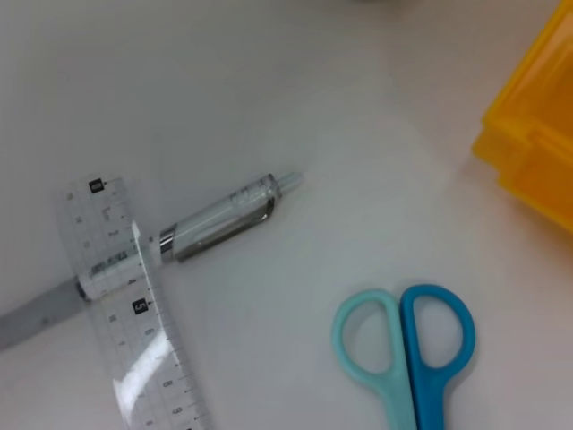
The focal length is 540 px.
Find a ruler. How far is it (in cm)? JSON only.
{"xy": [152, 375], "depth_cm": 20.2}
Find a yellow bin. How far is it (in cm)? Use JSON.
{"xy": [525, 138], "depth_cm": 16.1}
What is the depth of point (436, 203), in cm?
21.9
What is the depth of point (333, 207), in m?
0.220
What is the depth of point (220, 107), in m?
0.236
